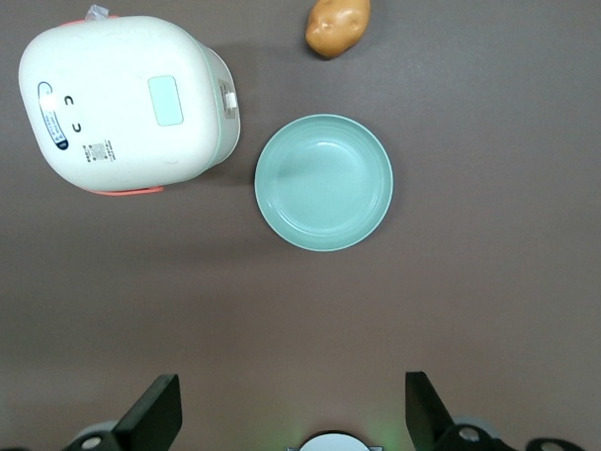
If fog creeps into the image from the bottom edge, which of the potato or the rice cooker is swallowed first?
the rice cooker
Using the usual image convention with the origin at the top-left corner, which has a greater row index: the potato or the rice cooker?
the rice cooker
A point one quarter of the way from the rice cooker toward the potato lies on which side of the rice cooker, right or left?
right
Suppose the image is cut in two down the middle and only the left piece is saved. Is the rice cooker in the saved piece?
yes
